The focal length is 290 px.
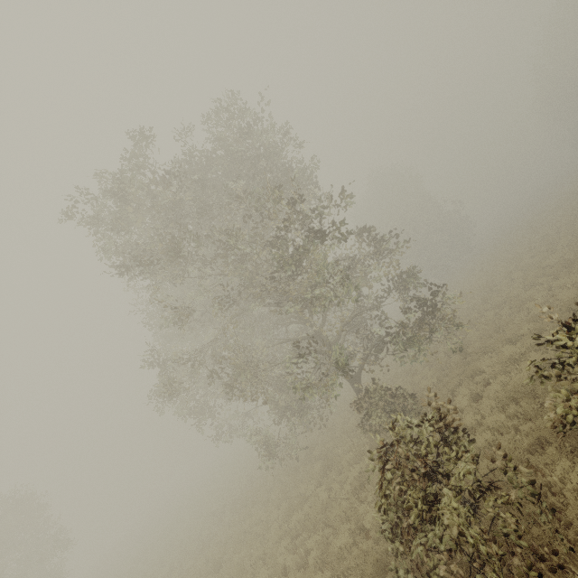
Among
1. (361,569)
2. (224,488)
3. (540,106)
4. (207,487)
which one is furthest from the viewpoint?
(540,106)

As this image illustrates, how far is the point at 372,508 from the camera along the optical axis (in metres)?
9.20

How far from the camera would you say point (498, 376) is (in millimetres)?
9766

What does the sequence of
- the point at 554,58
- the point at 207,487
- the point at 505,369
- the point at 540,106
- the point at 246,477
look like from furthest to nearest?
the point at 540,106
the point at 554,58
the point at 207,487
the point at 246,477
the point at 505,369

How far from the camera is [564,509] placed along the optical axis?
17.9 feet

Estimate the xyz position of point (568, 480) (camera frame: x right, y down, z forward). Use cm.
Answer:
(519, 356, 537)

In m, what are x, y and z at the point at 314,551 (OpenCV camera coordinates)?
(0.80, 8.13, 8.96)

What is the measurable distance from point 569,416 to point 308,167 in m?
14.3

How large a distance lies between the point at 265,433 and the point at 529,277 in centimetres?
1775

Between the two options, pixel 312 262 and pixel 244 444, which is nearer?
pixel 312 262

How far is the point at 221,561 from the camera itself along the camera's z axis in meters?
13.1

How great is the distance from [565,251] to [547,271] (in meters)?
2.10

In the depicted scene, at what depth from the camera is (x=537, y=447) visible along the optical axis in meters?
6.72

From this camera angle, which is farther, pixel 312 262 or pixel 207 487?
pixel 207 487

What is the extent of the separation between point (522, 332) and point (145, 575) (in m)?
27.3

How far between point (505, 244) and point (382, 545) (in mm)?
30774

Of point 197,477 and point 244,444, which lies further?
point 197,477

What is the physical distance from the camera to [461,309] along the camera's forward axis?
20.7m

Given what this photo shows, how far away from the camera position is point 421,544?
559 centimetres
